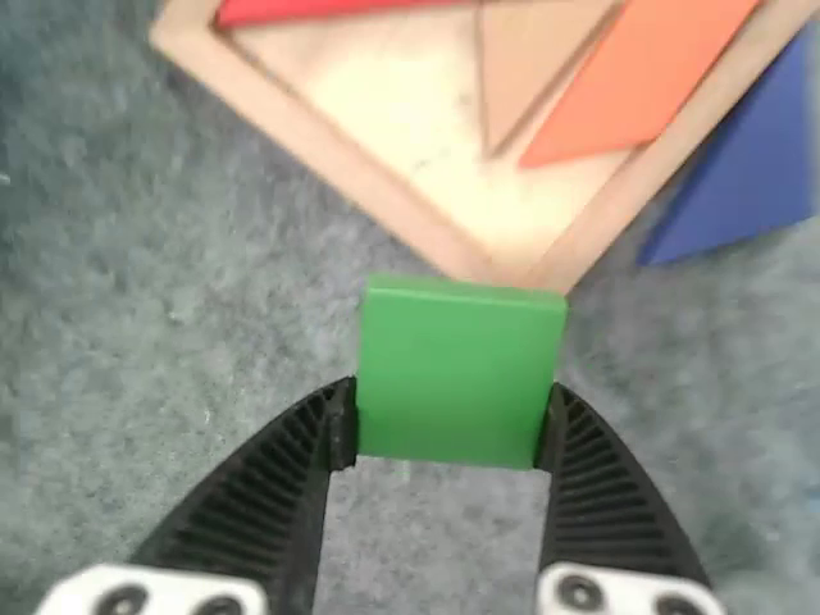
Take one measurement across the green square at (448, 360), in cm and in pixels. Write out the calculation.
Actual size ≈ 3.9 cm
Opposite edges: (439, 461), (456, 283)
Size in pixels = √((456 − 439)² + (461 − 283)²) = 179 px
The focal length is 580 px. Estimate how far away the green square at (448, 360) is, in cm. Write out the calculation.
Distance = focal length × actual size ÷ size in pixels = 580 × 3.9 ÷ 179 = 12.6 cm
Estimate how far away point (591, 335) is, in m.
0.175
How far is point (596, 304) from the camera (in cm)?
17.2
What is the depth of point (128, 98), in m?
0.148
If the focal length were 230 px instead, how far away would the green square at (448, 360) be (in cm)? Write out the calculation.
Distance = focal length × actual size ÷ size in pixels = 230 × 3.9 ÷ 179 = 5.0 cm
